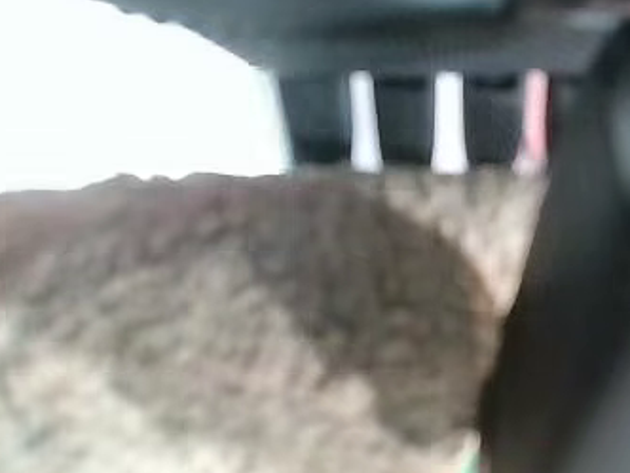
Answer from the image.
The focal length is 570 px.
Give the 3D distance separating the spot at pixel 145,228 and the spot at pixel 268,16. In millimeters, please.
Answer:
approx. 36 millimeters
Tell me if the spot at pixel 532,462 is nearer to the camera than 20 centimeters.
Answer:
yes
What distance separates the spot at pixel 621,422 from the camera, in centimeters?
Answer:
approx. 5.7 centimeters
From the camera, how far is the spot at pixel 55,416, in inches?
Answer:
approx. 3.3 inches
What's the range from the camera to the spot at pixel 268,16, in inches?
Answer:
approx. 2.7 inches
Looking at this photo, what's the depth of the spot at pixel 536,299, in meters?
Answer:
approx. 0.066 meters
